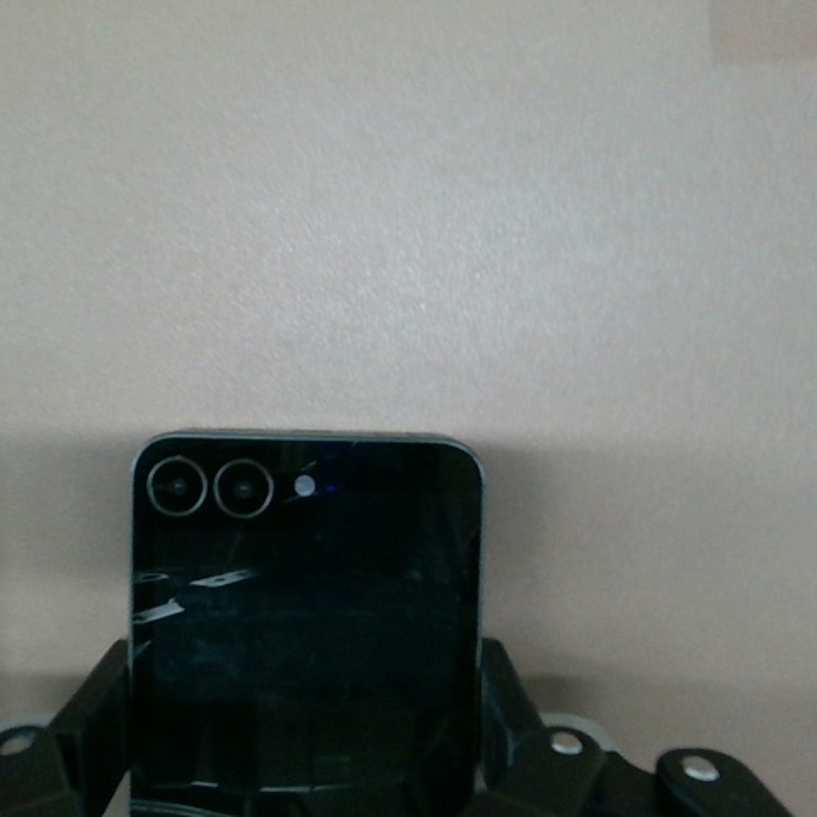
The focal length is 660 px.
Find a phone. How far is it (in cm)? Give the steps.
Location: (303, 656)
Opposite edges: (132, 621), (479, 628)
Size in pixels = √((479 − 132)² + (628 − 621)²) = 347 px
Real size ≈ 6.9 cm
Depth = focal length × real size / size in pixels = 660 × 6.9 / 347 = 13.1 cm
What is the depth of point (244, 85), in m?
0.14
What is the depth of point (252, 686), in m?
0.13
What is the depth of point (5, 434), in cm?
14.8
